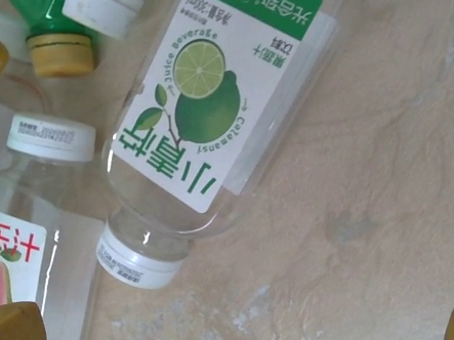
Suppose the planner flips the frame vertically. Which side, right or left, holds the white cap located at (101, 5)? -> left
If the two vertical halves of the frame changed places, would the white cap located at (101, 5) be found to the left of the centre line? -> no
